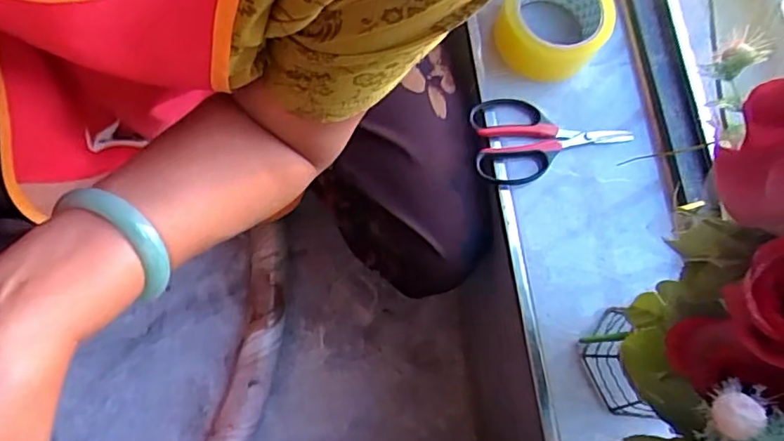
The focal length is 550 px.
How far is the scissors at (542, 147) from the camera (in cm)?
52.5
